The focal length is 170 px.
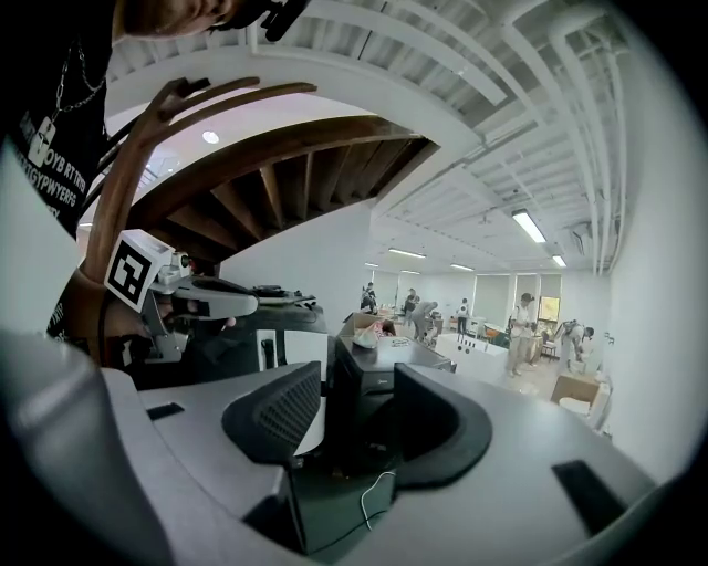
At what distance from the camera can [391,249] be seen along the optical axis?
4.440m

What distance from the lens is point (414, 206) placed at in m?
2.571

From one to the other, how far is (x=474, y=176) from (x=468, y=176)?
124 mm

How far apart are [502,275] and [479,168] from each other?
14.654 feet

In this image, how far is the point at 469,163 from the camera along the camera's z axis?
1033mm

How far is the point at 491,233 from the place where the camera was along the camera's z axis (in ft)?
9.362

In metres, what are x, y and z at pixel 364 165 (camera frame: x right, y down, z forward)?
(0.064, -0.991, 1.265)

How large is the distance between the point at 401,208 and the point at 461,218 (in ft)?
3.431

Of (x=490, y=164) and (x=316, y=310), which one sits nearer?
(x=316, y=310)

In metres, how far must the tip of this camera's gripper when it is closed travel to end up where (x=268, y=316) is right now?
0.716

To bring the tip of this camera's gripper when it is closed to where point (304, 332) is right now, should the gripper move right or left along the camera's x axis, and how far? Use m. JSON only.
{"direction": "left", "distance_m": 0.243}

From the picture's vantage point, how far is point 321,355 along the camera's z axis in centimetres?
84.0

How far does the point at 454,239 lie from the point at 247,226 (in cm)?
411.2

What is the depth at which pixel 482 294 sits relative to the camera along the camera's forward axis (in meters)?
4.838

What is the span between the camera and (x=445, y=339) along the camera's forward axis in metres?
3.564

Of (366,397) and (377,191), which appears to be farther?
(377,191)

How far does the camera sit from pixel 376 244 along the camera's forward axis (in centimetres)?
501.3

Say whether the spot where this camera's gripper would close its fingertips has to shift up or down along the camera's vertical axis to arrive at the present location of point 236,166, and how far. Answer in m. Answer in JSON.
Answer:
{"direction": "up", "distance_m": 0.610}

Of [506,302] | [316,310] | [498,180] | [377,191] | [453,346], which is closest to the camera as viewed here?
[316,310]

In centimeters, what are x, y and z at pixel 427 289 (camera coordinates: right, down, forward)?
(259.0, 31.1, 585.8)

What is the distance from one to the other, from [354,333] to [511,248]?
451.2 centimetres

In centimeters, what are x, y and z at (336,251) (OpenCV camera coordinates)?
(-26.6, -38.5, 216.7)

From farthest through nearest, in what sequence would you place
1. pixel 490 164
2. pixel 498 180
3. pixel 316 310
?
pixel 498 180
pixel 490 164
pixel 316 310

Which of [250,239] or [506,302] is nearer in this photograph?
[250,239]

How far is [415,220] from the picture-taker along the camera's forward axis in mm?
3128

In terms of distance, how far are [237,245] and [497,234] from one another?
177.81 inches

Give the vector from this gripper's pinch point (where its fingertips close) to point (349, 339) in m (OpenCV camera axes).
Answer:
(-0.051, 0.378, 1.064)
